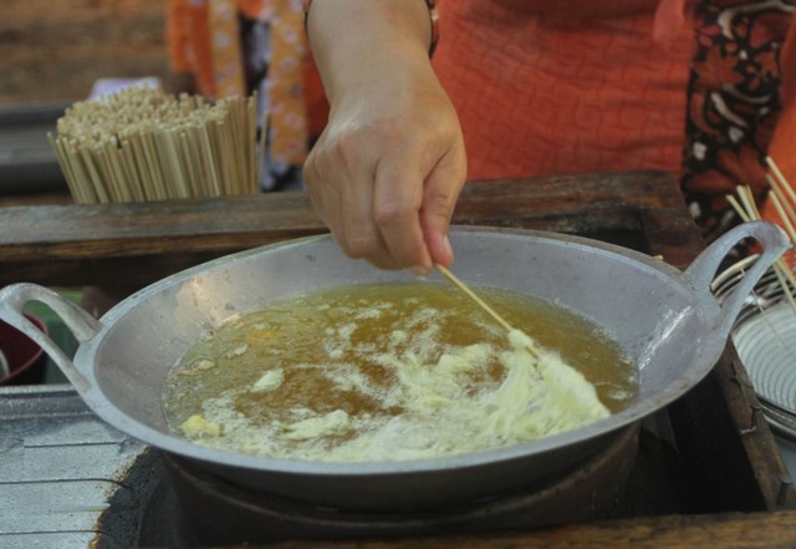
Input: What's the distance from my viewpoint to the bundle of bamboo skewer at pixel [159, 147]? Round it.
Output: 122 cm
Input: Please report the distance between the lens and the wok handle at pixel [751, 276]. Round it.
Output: 80 cm
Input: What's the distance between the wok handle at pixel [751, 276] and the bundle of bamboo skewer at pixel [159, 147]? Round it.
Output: 60 cm
